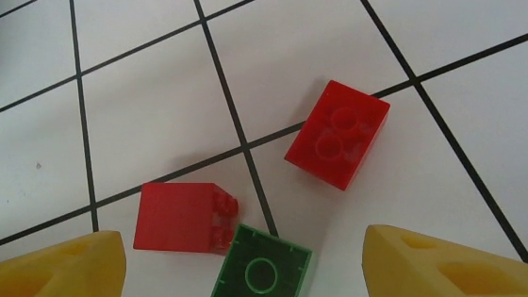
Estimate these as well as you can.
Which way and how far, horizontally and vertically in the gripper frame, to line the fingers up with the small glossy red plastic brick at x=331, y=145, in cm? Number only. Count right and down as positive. [4.4, 2.2]
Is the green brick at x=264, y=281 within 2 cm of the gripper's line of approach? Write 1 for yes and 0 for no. 0
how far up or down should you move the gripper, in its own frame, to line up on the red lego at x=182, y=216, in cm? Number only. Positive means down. 4.9
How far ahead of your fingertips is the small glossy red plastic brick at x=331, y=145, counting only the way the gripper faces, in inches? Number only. 3.3
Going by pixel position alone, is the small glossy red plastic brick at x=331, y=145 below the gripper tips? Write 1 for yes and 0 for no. 0
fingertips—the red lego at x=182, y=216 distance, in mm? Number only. 87
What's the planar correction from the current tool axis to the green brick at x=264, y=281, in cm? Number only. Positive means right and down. [1.0, 5.3]
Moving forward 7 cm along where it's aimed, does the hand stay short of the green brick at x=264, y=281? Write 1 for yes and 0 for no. 0
